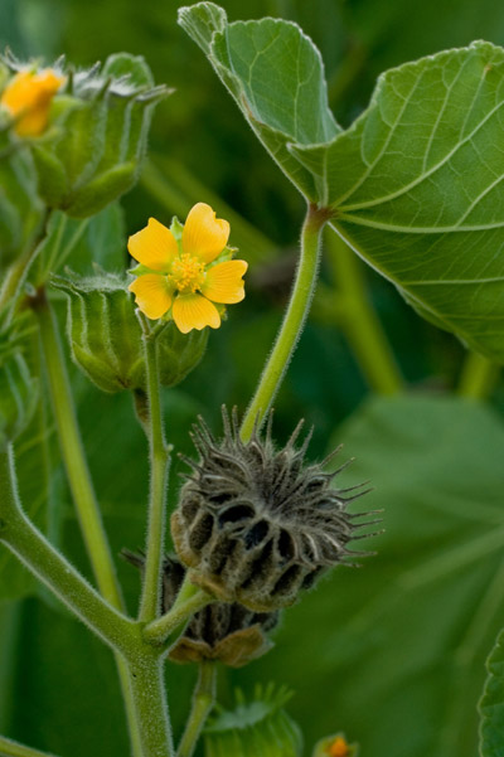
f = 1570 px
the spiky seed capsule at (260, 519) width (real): 2.5cm
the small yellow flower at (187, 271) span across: 1.5cm
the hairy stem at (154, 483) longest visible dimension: 4.0cm
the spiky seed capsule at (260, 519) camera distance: 19.7cm
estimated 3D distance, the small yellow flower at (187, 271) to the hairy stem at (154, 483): 2.9cm
